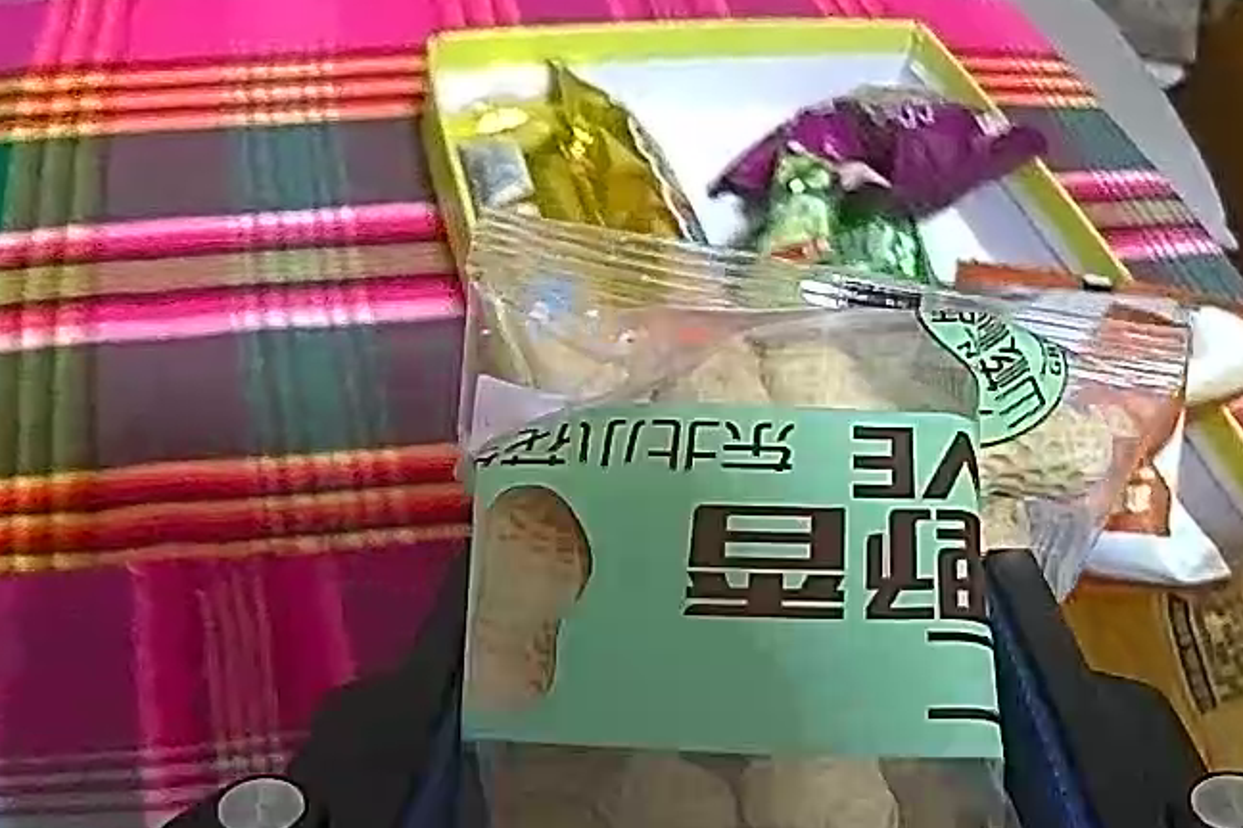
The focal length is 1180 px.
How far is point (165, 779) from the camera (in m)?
0.18
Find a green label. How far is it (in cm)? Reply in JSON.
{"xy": [1023, 399], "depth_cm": 13.0}
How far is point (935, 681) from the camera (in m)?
0.09
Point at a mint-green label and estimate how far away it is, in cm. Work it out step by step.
Pixel: (766, 581)
Opposite edges: (473, 572), (983, 585)
Size in pixels = sqrt((983 - 473)^2 + (585 - 572)^2) = 510 px
True size: about 4.5 cm
Depth = focal length * true size / size in pixels = 1180 * 4.5 / 510 = 10.4 cm
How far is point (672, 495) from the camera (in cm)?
10.5
